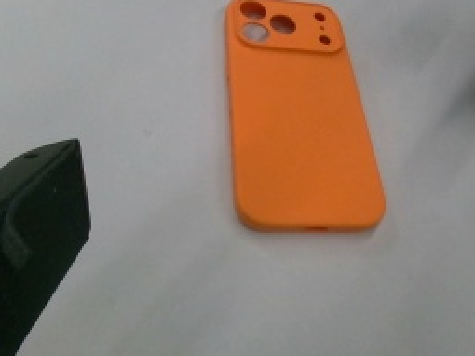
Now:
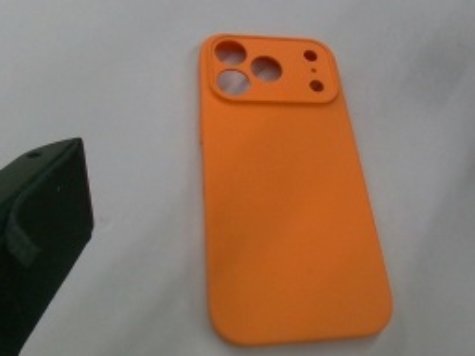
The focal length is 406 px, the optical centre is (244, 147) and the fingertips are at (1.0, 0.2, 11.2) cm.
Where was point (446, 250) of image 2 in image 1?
[429, 170]
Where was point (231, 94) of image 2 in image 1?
[255, 41]
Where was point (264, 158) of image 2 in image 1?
[282, 91]
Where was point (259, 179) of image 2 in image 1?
[278, 106]
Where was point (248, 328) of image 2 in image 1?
[268, 211]
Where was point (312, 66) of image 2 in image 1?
[320, 24]
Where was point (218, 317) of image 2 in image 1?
[243, 198]
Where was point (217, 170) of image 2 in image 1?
[243, 97]
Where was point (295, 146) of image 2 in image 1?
[307, 83]
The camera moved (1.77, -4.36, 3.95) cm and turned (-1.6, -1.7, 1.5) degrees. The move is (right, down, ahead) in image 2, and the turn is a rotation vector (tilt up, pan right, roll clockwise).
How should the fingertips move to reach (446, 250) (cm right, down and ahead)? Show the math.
Same point in image 1: (429, 170)
Lens distortion: small
Corrected for the turn = (429, 170) rotated by (1.6, 1.7, -1.5) degrees = (444, 154)
Disparity in y = 154 − 250 = -96 px
Pixels from centre = 154 − 147 = 7 px
Depth = (focal length × move down − pixels from centre × move ahead) ÷ disparity = (406 × (-4.36) − 7 × 3.95) ÷ (-96) = (-1770.16 − 27.65) ÷ (-96) = -1797.81 ÷ (-96) = 18.7 cm
Right of the camera = (x − centre x) × depth ÷ focal length = (446 − 244) × 18.7 ÷ 406 = 9.3 cm
Down from the camera = (y − centre y) × depth ÷ focal length = (250 − 147) × 18.7 ÷ 406 = 4.7 cm
From the fingertips = (right, down, depth) − fingertips = (9.3, 4.7, 18.7) − (1.0, 0.2, 11.2) = (8.3, 4.5, 7.5) cm
Would the fingertips close on that exact spot? no
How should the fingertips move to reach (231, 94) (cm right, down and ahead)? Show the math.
Same point in image 1: (255, 41)
Lens distortion: small
Corrected for the turn = (255, 41) rotated by (1.6, 1.7, -1.5) degrees = (264, 28)
Disparity in y = 28 − 94 = -66 px
Pixels from centre = 28 − 147 = -119 px
Depth = (focal length × move down − pixels from centre × move ahead) ÷ disparity = (406 × (-4.36) − (-119) × 3.95) ÷ (-66) = (-1770.16 − (-470.05)) ÷ (-66) = -1300.11 ÷ (-66) = 19.7 cm
Right of the camera = (x − centre x) × depth ÷ focal length = (231 − 244) × 19.7 ÷ 406 = -0.6 cm
Down from the camera = (y − centre y) × depth ÷ focal length = (94 − 147) × 19.7 ÷ 406 = -2.6 cm
From the fingertips = (right, down, depth) − fingertips = (-0.6, -2.6, 19.7) − (1.0, 0.2, 11.2) = (-1.6, -2.8, 8.5) cm
Would the fingertips close on that exact spot? no
